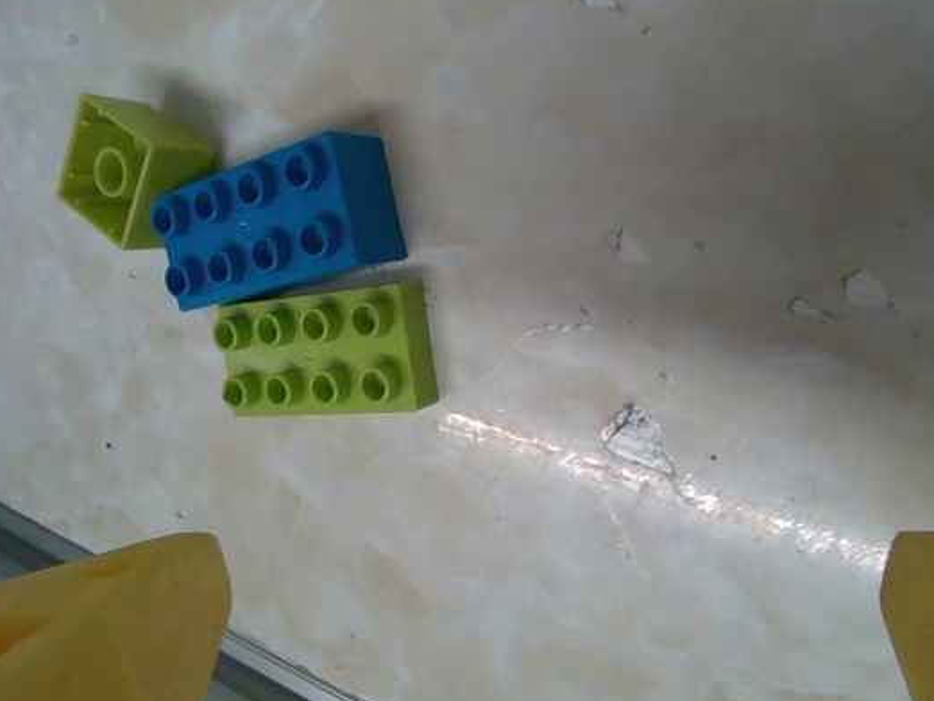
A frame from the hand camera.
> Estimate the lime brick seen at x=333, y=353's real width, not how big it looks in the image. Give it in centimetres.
About 3.0cm.
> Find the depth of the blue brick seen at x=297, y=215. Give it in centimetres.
The depth is 16.6cm.
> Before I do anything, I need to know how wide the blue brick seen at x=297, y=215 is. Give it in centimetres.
3.1cm, roughly.
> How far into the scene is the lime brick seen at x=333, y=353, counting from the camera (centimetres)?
Around 17.8cm.
